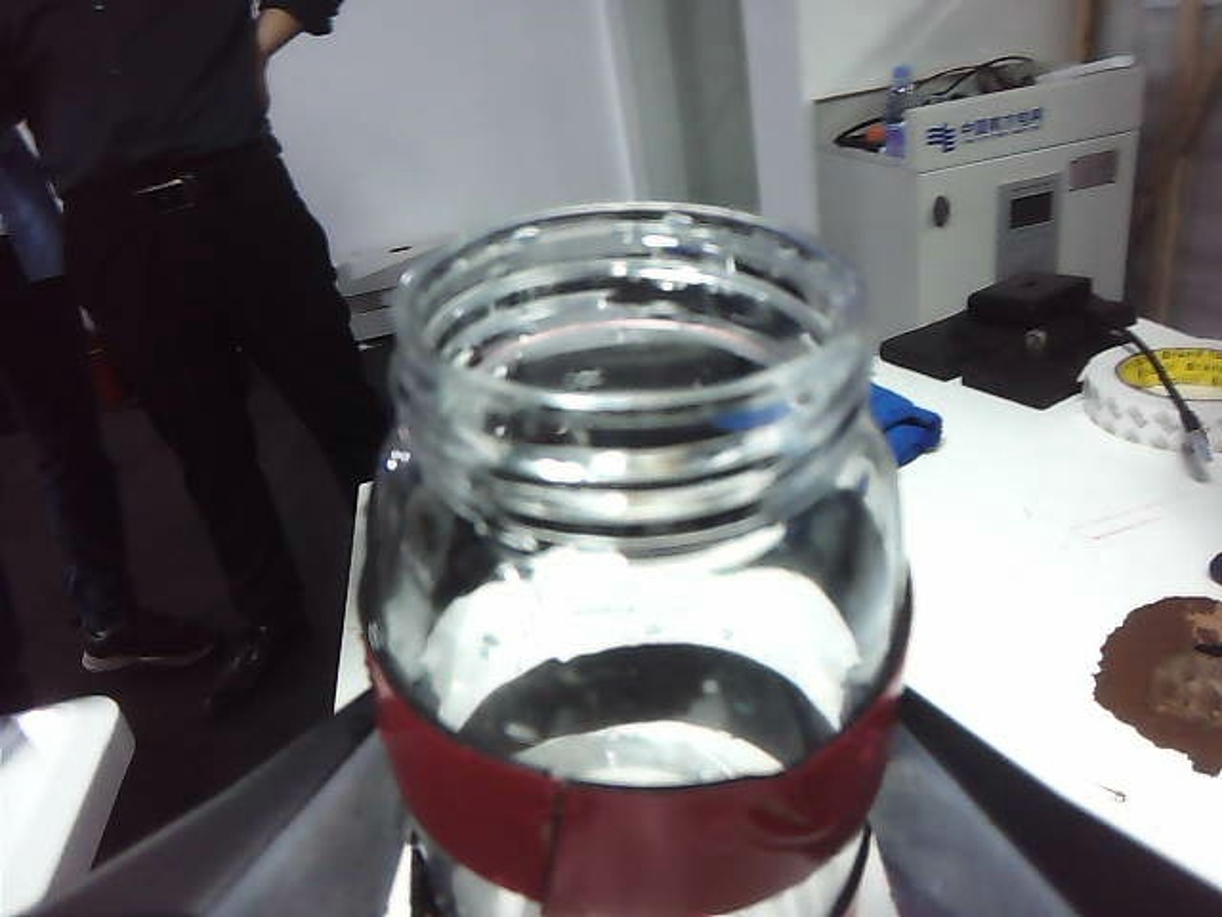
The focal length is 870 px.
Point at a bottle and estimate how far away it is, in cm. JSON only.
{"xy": [902, 77], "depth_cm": 169.4}
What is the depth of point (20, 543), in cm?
228.1
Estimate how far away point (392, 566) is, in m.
0.08
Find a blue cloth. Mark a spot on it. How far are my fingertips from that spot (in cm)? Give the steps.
Where the fingertips would meet: pixel (540, 795), depth ≈ 9.6 cm
Blue cloth: pixel (913, 428), depth ≈ 54.9 cm
Forward = object depth - fingertip depth = 54.9 - 9.6 = 45.3 cm
Right of the fingertips ≈ 19.3 cm
Down from the fingertips ≈ -5.5 cm
Straight-line distance = sqrt(forward^2 + right^2 + down^2) = sqrt(45.3^2 + 19.3^2 + (-5.5)^2) = 49.5 cm
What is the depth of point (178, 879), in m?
0.07
